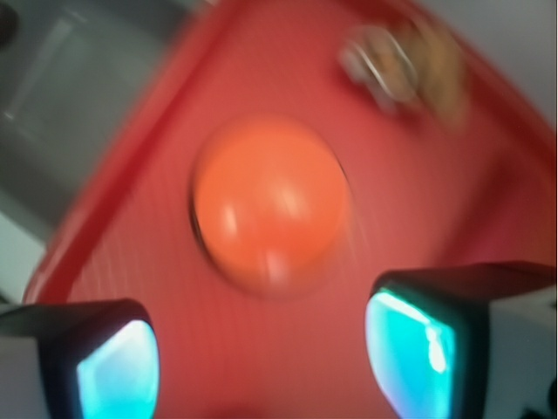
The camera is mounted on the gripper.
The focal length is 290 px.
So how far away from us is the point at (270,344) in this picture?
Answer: 16.2 centimetres.
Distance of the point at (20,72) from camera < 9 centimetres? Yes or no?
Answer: No.
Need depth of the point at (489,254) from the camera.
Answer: 17.0 centimetres.
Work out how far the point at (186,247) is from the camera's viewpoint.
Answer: 16.2 centimetres.
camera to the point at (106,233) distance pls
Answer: 16.0 centimetres.
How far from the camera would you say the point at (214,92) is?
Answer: 16.6 centimetres.
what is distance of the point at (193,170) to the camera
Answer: 16.3 centimetres.
